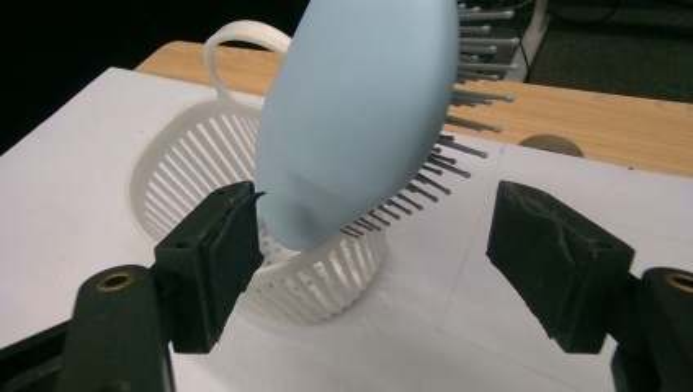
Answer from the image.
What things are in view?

A hairbrush, a plastic basket with a handle, a table with a white surface and wooden edge, and black gripper fingers are in view.

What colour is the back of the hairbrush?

The back of the hairbrush is light blue.

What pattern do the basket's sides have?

The basket's sides have a pattern of narrow slots separated by thin slats.

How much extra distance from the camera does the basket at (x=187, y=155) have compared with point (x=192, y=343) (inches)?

6.2

